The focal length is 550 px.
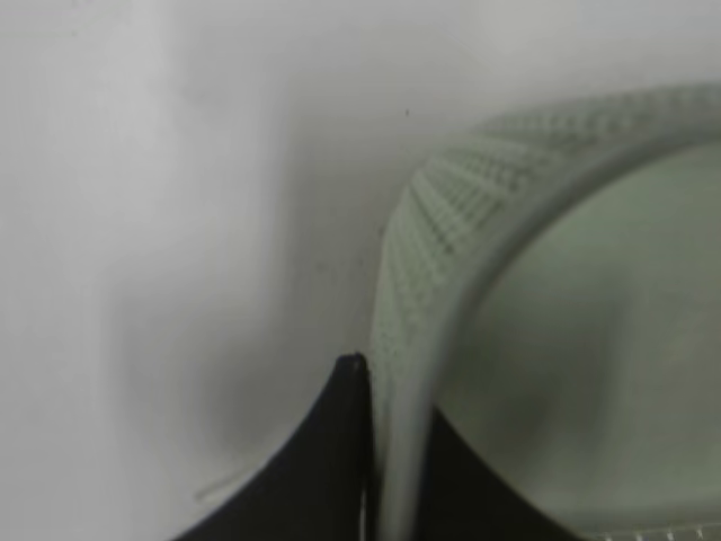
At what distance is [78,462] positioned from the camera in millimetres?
173

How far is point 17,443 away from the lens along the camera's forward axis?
168 mm

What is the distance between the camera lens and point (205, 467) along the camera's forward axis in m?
0.180

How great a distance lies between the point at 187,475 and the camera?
0.180 m

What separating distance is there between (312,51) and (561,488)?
0.150 m

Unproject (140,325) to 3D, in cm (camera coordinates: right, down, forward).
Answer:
(-6.6, 2.1, 16.3)

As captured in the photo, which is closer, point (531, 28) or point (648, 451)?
point (531, 28)

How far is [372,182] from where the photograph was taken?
0.530ft

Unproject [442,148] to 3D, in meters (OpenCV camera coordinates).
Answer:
(0.023, -0.031, 0.163)

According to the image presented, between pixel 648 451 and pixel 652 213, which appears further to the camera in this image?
pixel 648 451

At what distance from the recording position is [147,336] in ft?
0.540

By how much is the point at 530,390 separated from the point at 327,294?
6.6cm

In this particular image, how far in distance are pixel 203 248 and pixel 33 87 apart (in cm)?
5.8

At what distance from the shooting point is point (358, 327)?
0.174 metres

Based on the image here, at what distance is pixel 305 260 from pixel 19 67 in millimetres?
88

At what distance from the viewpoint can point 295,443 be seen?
84 millimetres
